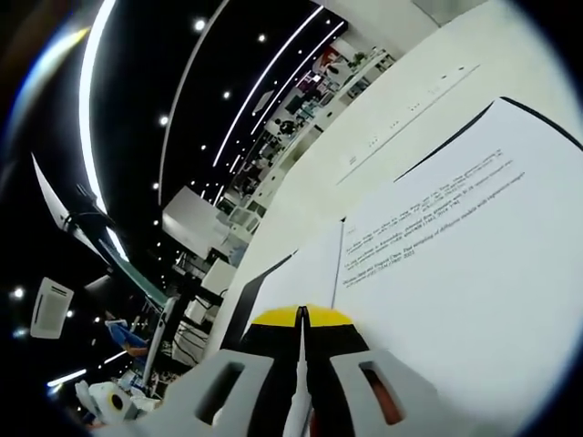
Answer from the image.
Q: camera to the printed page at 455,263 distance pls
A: roughly 76 millimeters
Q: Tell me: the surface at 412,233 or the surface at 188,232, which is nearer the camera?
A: the surface at 412,233
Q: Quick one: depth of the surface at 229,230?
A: roughly 4090 millimeters
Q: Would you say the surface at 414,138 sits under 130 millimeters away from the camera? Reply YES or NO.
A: NO
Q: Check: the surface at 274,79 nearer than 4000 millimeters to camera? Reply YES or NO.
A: NO
